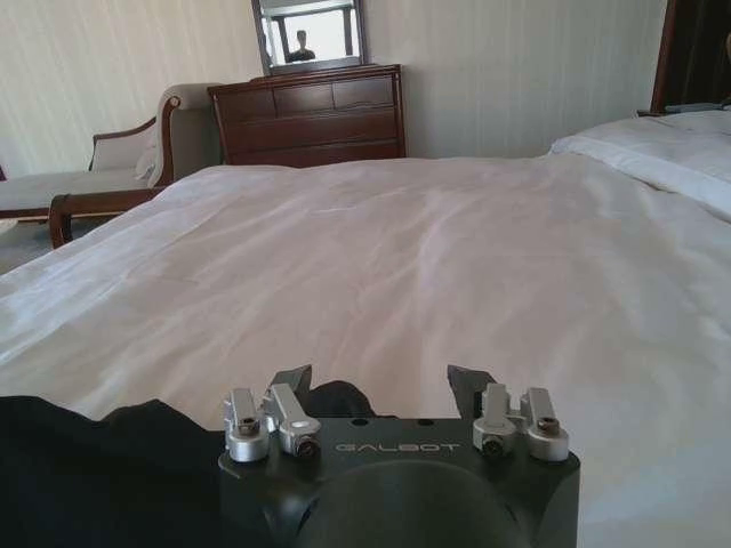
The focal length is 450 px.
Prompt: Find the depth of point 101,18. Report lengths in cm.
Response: 302.1 cm.

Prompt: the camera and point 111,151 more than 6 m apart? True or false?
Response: False.

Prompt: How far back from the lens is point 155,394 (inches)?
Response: 14.5 in.

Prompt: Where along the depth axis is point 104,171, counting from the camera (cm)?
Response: 319.5 cm.

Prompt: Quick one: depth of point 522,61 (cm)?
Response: 282.7 cm.

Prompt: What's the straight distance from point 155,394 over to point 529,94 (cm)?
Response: 311.6 cm.

